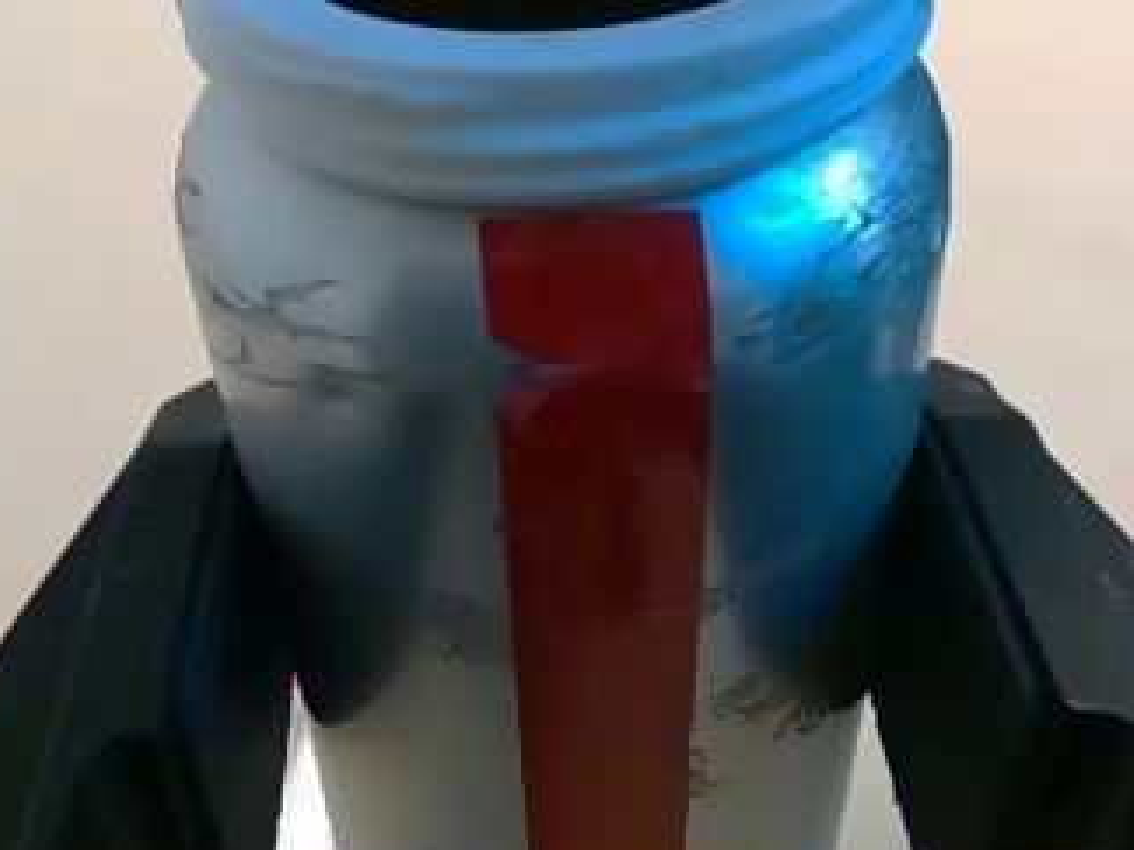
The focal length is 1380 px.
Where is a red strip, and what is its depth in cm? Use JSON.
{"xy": [600, 316], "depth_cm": 8.1}
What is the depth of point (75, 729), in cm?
7.9
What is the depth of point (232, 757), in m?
0.090
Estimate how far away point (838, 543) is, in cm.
9.5
